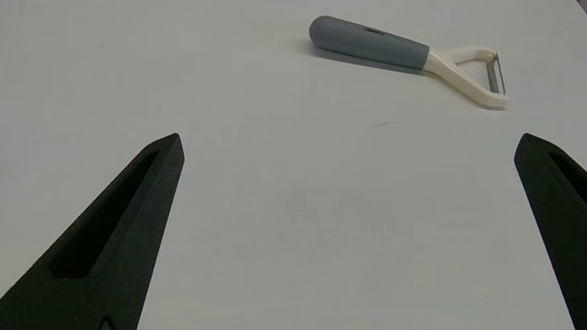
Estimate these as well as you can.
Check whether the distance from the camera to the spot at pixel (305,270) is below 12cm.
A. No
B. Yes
A. No
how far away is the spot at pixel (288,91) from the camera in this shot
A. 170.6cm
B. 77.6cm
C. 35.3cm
C. 35.3cm
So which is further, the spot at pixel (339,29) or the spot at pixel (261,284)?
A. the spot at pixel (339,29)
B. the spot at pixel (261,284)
A. the spot at pixel (339,29)
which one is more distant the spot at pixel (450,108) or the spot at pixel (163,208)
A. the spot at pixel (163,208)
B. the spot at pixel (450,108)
B. the spot at pixel (450,108)
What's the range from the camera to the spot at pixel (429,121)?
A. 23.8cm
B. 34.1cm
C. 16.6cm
B. 34.1cm
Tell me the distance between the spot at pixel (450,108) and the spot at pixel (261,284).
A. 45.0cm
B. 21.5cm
B. 21.5cm
